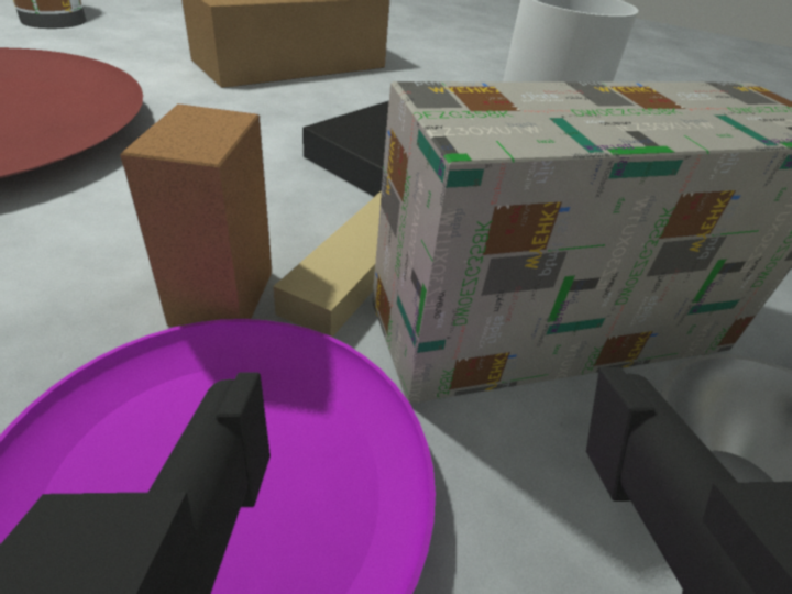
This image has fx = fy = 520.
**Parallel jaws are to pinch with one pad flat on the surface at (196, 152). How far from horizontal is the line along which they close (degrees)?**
90

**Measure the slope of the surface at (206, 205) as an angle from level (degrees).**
90

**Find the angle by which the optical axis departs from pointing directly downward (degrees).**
49

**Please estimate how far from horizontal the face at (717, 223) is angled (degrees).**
90

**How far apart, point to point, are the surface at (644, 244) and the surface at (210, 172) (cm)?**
17

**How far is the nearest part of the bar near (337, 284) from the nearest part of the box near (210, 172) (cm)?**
1

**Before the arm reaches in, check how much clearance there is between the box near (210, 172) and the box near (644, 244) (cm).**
6

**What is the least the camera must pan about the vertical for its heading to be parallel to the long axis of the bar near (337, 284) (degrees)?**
22

